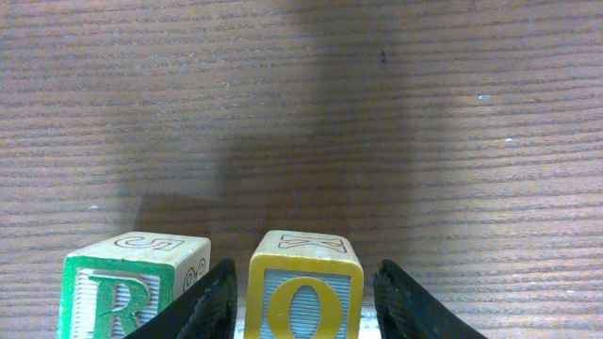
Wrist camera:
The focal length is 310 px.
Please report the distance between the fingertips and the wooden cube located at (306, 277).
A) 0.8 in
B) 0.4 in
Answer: A
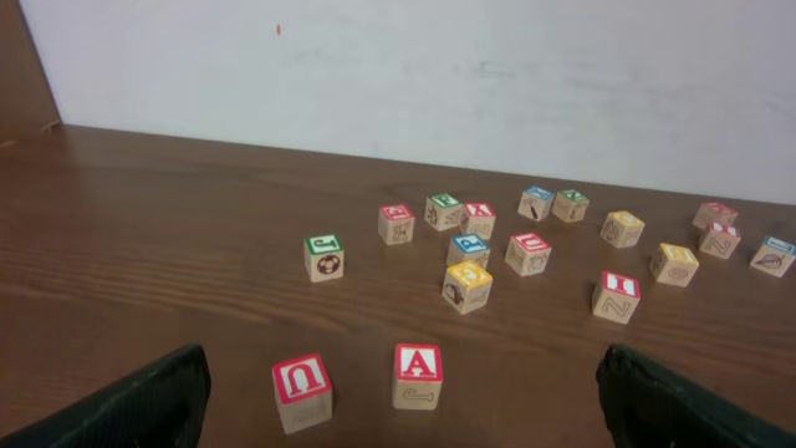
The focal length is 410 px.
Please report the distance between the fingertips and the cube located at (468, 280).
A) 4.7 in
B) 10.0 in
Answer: B
